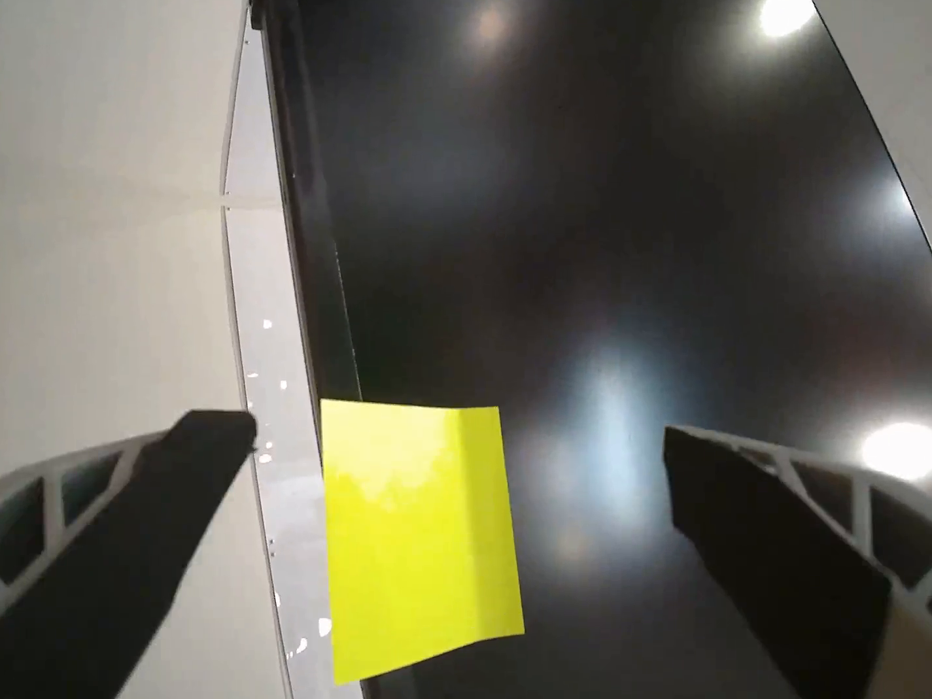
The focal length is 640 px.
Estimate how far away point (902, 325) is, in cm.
31.8
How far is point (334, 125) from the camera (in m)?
0.26
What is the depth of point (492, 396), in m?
0.23
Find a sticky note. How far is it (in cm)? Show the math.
Pixel: (420, 549)
Endpoints: (415, 406), (429, 657)
Apparent size = √((429 - 415)² + (657 - 406)²) = 251 px
Physical size ≈ 7.7 cm
Depth = focal length × physical size / apparent size = 640 × 7.7 / 251 = 19.6 cm
